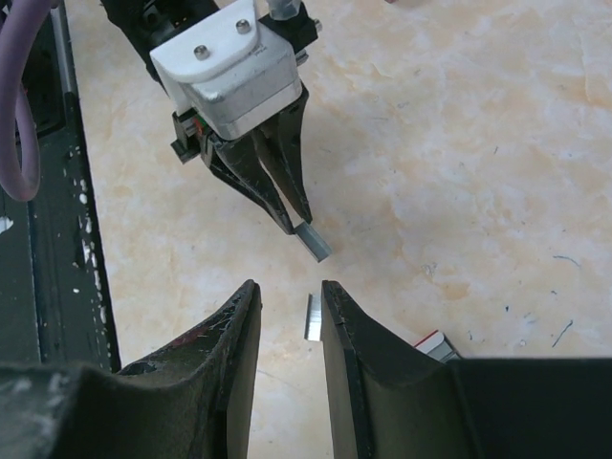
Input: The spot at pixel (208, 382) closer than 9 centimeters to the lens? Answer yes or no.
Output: yes
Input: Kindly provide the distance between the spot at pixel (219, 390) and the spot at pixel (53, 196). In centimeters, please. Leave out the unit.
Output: 42.6
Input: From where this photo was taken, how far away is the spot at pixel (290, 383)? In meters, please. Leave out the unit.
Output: 0.315
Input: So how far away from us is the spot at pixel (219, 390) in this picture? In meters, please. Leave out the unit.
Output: 0.076
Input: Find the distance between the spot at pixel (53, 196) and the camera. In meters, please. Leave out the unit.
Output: 0.420
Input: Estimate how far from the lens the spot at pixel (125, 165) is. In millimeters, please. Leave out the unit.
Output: 418
